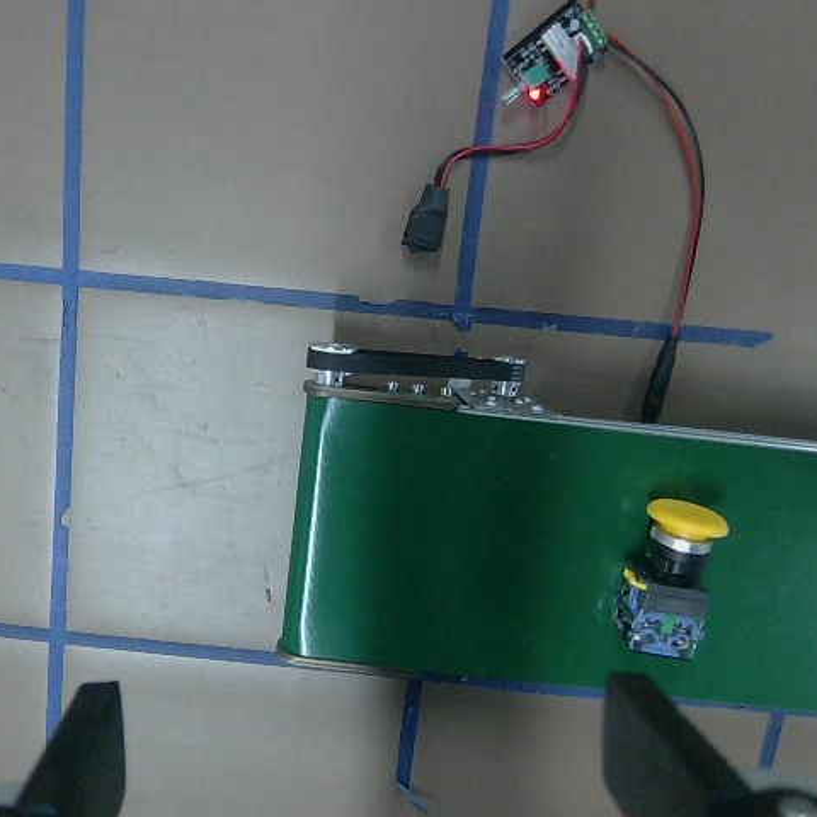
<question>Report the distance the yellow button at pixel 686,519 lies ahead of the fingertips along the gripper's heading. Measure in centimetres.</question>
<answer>24.4 cm</answer>
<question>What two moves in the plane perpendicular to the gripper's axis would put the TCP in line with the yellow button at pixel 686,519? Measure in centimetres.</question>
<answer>Right 18.6 cm, then down 2.6 cm</answer>
